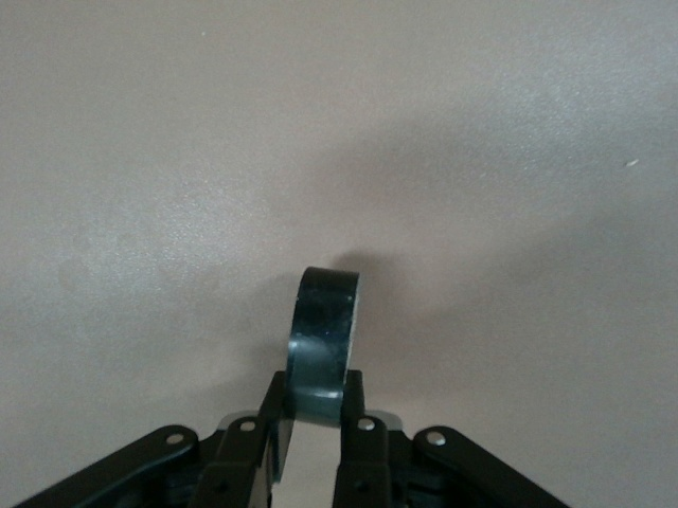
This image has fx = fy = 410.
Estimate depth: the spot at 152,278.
0.170 meters
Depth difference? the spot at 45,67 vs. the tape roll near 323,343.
0.032 meters
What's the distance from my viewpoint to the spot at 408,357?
0.172 meters
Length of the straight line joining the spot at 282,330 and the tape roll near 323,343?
0.048 meters
